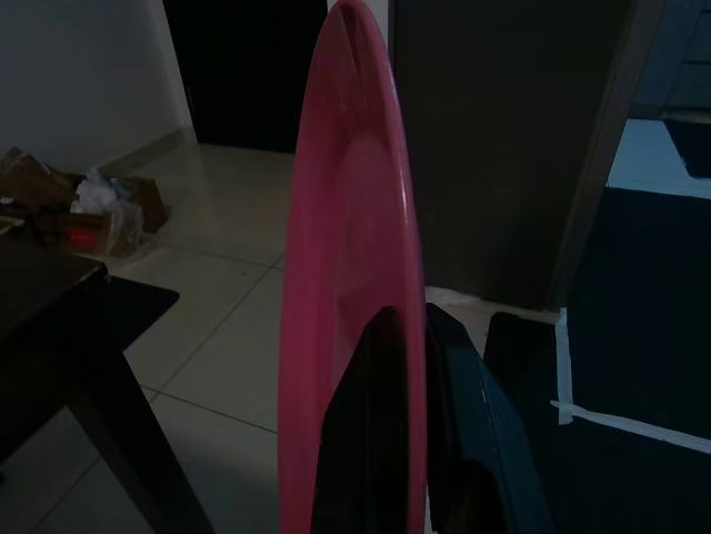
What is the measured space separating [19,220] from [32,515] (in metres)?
0.904

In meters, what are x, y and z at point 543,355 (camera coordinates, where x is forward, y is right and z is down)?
(1.069, 0.447, 0.222)

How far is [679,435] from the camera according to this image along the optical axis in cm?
89.0

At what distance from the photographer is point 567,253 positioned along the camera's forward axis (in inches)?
41.79

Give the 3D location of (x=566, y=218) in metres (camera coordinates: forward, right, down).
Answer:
(1.011, 0.473, -0.097)

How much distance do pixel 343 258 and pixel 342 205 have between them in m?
0.020

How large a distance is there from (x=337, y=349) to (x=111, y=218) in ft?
4.722

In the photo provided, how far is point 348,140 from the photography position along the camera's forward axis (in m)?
0.160

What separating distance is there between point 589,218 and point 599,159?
13.8 cm

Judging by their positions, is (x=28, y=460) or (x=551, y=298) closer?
(x=28, y=460)

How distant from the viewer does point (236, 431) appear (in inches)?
37.34

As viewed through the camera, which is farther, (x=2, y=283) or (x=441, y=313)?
(x=2, y=283)

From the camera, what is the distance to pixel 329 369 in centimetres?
18.7

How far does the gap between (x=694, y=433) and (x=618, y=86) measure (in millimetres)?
693

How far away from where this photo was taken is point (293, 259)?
0.682 ft

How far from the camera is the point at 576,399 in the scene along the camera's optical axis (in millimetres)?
967

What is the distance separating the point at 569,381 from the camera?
1.008 m

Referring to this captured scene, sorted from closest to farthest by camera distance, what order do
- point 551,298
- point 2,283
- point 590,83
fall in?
point 2,283, point 590,83, point 551,298

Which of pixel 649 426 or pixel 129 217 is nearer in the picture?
pixel 649 426

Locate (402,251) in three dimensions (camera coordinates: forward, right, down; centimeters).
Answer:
(7.2, 0.7, -0.2)

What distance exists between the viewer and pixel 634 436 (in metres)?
0.892

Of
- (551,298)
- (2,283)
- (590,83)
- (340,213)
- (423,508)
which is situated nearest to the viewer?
(423,508)

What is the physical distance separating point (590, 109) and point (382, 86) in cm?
94.2
